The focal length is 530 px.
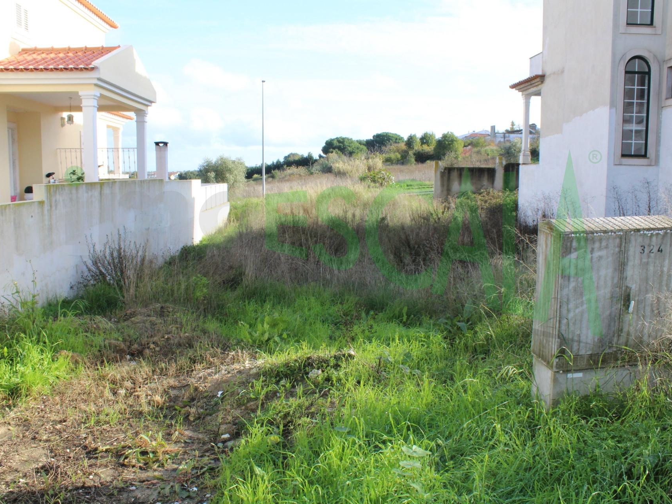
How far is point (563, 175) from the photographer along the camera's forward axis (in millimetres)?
12716

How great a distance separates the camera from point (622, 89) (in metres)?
10.8

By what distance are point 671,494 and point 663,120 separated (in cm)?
1027

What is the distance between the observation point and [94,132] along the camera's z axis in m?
11.0

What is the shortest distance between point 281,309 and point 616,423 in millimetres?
4837

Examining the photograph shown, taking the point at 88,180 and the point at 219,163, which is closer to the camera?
the point at 88,180

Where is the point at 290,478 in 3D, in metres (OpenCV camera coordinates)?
(-0.26, 1.28, 3.01)

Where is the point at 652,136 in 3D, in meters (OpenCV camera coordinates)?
(6.50, -2.37, 10.87)

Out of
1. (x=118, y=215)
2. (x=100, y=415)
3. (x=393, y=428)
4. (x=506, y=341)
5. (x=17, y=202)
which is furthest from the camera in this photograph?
(x=118, y=215)

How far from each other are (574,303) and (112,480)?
3175 millimetres

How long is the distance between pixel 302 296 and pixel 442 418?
14.7 ft

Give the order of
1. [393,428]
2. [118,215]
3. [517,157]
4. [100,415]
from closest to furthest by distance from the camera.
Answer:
[393,428] < [100,415] < [118,215] < [517,157]

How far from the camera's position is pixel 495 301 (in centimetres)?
651

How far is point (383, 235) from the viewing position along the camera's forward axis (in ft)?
37.5

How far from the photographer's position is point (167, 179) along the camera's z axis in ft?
44.8

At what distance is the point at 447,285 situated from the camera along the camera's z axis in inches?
306

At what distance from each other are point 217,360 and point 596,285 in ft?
11.8

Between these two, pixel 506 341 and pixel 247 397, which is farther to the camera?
pixel 506 341

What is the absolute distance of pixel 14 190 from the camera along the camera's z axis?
13.7m

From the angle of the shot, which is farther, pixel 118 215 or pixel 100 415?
pixel 118 215

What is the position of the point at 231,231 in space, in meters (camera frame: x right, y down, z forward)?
(-2.88, -0.56, 14.67)

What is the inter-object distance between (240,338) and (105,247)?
4080 millimetres

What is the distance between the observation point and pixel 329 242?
11306 millimetres
